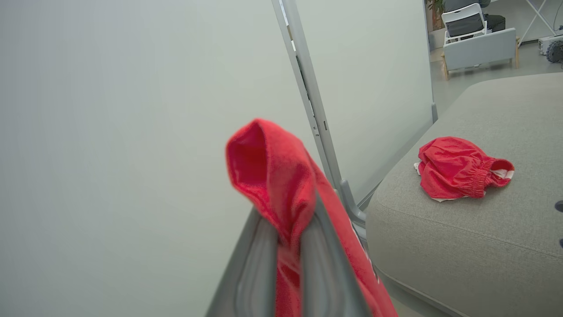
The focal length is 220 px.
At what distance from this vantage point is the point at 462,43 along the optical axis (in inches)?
82.02

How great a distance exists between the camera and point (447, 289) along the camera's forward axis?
0.451 m

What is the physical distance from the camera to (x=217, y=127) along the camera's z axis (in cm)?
55.5

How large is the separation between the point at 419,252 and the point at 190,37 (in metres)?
0.714

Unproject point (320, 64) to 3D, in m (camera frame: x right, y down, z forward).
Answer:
(0.132, -0.349, 0.728)

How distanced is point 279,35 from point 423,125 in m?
1.054

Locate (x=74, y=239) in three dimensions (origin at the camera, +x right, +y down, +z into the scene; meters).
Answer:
(-0.429, 0.153, 0.416)

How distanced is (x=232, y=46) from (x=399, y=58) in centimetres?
85.4

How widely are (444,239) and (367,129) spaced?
1.941 feet

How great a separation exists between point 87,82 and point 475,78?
290.1 cm

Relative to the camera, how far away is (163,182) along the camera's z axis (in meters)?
0.500

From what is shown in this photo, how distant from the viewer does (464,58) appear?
7.001 feet

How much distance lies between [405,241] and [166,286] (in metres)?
0.606

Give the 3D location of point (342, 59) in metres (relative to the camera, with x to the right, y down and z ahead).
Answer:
(0.224, -0.399, 0.785)

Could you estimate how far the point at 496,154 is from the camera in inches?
19.58

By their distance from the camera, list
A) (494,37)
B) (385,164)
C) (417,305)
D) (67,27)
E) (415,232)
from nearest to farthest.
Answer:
1. (67,27)
2. (415,232)
3. (417,305)
4. (385,164)
5. (494,37)

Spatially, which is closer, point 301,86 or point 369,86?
point 301,86

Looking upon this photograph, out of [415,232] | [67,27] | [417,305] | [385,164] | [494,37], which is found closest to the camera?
[67,27]

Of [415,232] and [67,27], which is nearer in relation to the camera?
[67,27]

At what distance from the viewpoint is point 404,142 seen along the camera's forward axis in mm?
1130

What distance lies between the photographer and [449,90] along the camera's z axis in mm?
2003

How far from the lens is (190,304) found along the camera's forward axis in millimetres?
572

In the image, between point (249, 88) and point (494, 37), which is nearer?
point (249, 88)
